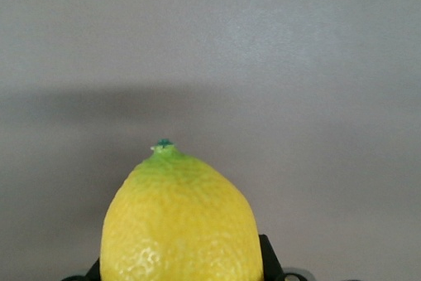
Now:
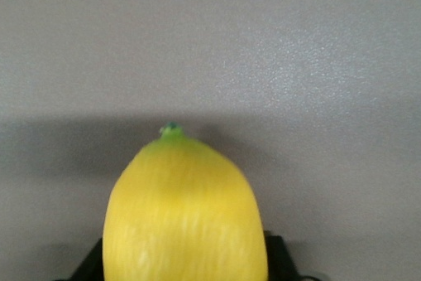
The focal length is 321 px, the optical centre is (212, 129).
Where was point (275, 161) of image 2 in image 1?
[236, 116]
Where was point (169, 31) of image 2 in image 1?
[179, 45]
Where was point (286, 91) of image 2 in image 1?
[242, 79]
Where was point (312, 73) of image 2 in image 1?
[256, 69]
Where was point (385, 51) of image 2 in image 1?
[296, 58]
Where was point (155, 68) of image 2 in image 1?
[172, 65]
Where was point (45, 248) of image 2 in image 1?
[111, 163]
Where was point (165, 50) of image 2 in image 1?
[177, 55]
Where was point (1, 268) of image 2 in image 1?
[86, 175]
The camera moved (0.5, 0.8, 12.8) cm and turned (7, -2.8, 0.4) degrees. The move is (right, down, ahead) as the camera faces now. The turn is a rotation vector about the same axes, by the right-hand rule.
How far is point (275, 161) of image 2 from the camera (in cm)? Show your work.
Match in image 1: (236, 116)
Lens distortion: small
With the camera's turn undone = (236, 116) rotated by (-7, 2.8, -0.4) degrees = (252, 155)
Shift in x = 252 - 275 = -23 px
Pixels from centre = 252 - 212 = 40 px
Depth = (focal length * move right - pixels from centre * move ahead) / shift = (321 * 0.5 - 40 * 12.8) / (-23) = (160.5 - 512) / (-23) = -351.5 / (-23) = 15.3 cm
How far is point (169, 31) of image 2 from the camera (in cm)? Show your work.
Match in image 1: (179, 45)
Lens distortion: small
With the camera's turn undone = (179, 45) rotated by (-7, 2.8, -0.4) degrees = (195, 86)
Shift in y = 86 - 31 = 55 px
Pixels from centre = 86 - 129 = -43 px
Depth = (focal length * move down - pixels from centre * move ahead) / shift = (321 * 0.8 - (-43) * 12.8) / 55 = (256.8 - (-550.4)) / 55 = 807.2 / 55 = 14.7 cm
